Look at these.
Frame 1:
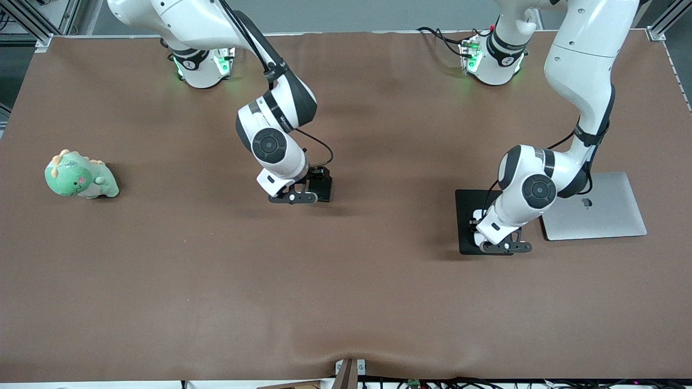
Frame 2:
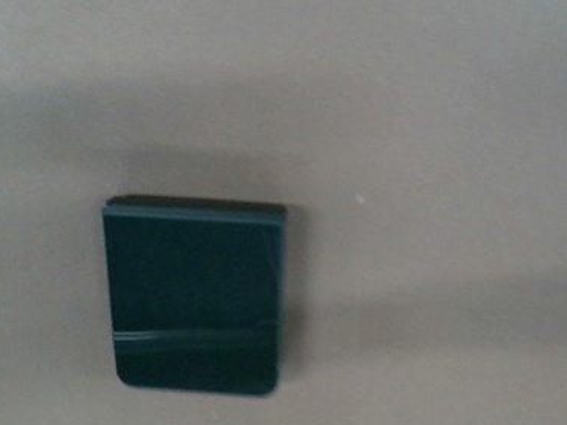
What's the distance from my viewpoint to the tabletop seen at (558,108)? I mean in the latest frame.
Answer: 21.7 cm
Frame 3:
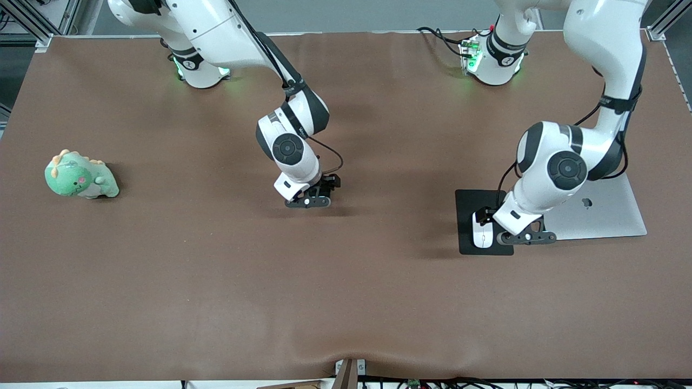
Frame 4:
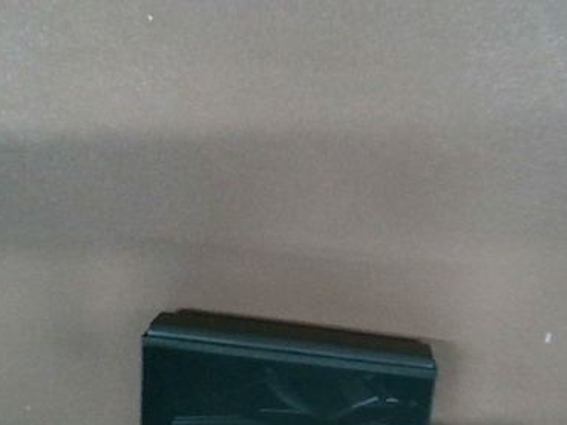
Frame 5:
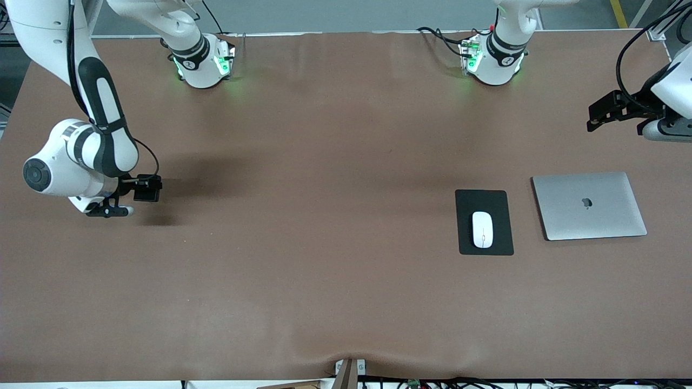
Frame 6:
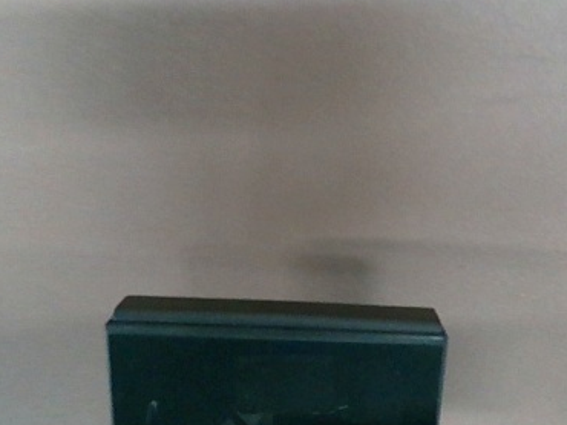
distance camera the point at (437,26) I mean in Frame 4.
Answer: 13.6 cm
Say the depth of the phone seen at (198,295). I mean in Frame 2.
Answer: 23.9 cm
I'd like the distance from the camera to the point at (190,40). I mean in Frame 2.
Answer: 22.6 cm
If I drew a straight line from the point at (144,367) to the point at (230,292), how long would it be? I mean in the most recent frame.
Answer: 6.1 cm
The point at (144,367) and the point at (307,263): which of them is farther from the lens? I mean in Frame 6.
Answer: The point at (307,263)
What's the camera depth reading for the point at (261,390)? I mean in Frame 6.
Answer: 12.3 cm
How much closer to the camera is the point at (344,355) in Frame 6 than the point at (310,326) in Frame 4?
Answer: 3.2 cm
